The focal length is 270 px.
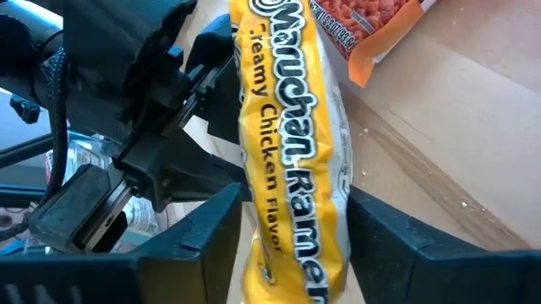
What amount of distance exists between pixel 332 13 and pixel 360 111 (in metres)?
0.057

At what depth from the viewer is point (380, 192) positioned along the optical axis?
146 millimetres

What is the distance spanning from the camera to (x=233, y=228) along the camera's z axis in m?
0.087

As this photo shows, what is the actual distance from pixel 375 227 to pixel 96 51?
0.432 ft

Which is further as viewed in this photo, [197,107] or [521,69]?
[197,107]

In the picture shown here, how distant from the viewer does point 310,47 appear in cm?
8.6

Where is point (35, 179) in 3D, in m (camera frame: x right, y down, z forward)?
(-0.416, 0.049, 0.485)

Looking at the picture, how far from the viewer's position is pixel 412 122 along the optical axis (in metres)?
0.141

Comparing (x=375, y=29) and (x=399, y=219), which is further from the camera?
(x=375, y=29)

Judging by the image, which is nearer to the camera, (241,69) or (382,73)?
(241,69)

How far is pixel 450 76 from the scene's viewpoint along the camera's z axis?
0.434 feet

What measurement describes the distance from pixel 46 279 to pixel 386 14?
0.157 meters

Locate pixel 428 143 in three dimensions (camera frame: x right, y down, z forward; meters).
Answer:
(0.079, -0.004, 0.134)

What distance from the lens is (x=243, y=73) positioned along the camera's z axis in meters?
0.090

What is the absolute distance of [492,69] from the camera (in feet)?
0.395

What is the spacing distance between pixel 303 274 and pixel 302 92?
0.055m

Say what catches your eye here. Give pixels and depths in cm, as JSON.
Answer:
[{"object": "packet", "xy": [292, 143], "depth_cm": 8.3}]

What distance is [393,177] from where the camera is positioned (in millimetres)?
143
